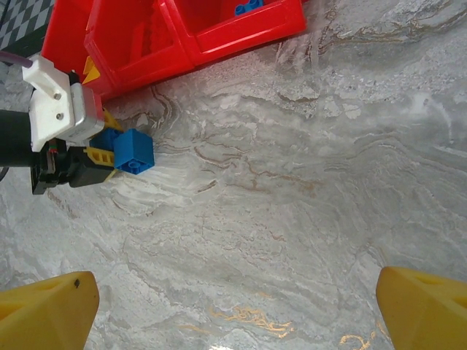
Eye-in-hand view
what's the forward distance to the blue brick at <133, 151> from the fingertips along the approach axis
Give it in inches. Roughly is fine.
About 9 in.
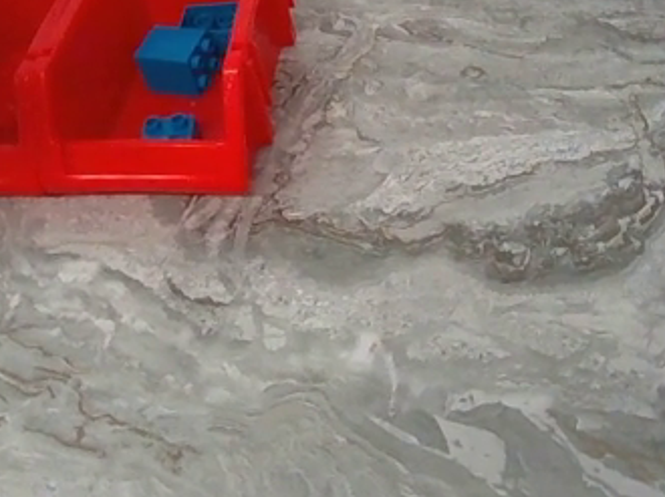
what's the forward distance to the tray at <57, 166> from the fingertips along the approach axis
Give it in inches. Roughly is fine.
About 13 in.
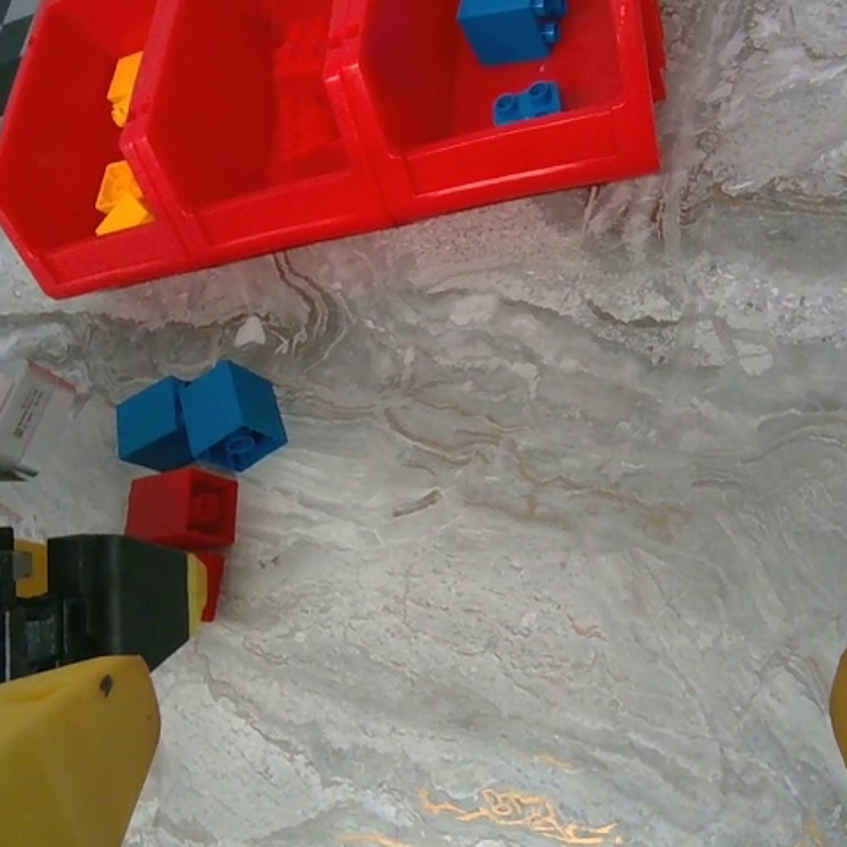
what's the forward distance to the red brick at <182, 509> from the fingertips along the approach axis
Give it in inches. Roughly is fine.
About 8 in.
